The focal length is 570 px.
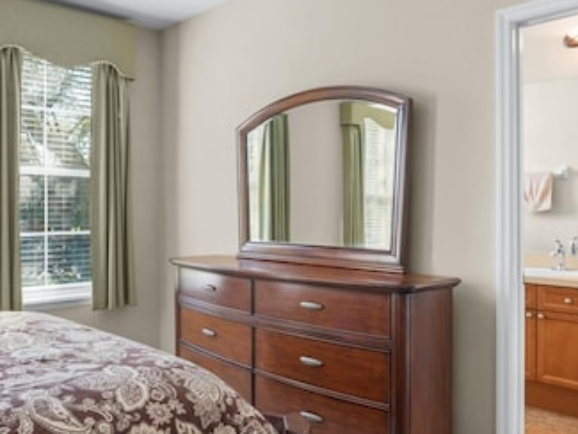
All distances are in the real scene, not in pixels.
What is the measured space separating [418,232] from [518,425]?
3.13ft

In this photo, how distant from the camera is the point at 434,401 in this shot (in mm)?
2630

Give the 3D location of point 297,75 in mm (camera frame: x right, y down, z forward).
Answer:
(40, -854, 3496)

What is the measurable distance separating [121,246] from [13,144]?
1063mm

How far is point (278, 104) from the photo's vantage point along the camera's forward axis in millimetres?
3514

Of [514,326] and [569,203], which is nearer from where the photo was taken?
[514,326]

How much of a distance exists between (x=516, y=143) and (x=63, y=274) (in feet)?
9.73

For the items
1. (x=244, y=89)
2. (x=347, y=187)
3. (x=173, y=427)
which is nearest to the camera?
(x=173, y=427)

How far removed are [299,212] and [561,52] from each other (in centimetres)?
249

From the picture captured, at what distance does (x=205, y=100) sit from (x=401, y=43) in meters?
1.60

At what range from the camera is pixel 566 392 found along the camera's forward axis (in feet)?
12.7

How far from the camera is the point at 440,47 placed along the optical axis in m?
2.88

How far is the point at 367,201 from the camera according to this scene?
3069 mm

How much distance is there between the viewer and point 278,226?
3496mm

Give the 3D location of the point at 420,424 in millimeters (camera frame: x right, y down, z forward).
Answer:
(537, 868, 2514)

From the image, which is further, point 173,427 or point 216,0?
point 216,0

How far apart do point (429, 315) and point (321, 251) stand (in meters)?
0.82

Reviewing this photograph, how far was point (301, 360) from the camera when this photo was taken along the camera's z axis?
2.70m

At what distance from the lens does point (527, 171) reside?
4.67 meters

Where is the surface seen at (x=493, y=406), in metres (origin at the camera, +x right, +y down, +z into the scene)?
(0.89, 0.84, 2.70)

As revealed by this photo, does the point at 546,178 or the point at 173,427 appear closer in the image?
the point at 173,427

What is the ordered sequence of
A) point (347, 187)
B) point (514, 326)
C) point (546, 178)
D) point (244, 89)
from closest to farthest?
point (514, 326) → point (347, 187) → point (244, 89) → point (546, 178)

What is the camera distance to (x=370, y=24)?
10.3 ft
